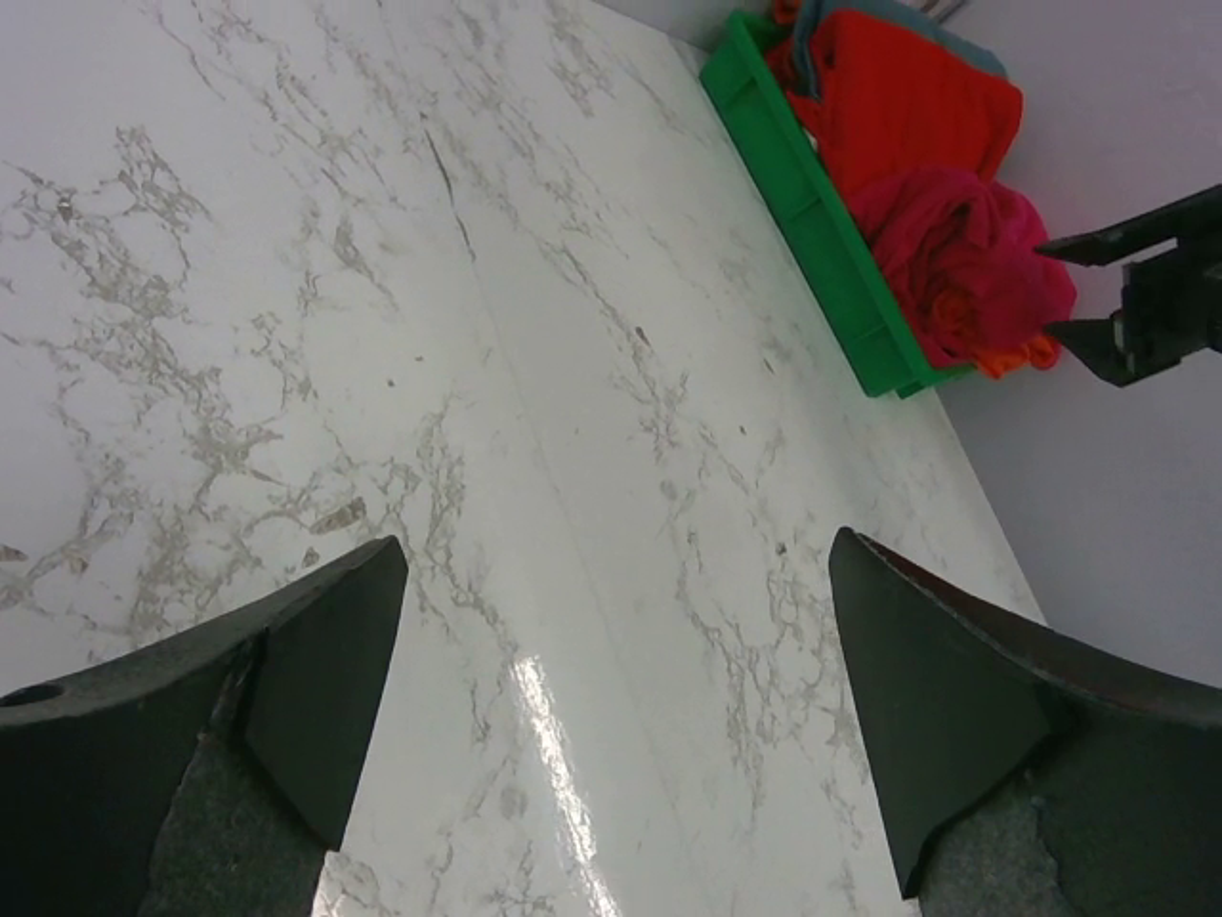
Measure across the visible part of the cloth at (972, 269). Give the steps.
Actual size ≈ 19.5 cm
Endpoints: (921, 166), (1021, 366)
Size in the image = √((1021 − 921)² + (366 − 166)²) = 224 px
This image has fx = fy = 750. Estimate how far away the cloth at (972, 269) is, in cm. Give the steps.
Depth = focal length × actual size / size in the image = 750 × 19.5 / 224 = 65.3 cm
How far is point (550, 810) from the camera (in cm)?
30.8
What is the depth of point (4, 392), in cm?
24.4
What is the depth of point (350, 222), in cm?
36.3
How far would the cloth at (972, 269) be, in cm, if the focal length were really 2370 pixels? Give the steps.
Depth = focal length × actual size / size in the image = 2370 × 19.5 / 224 = 206.3 cm
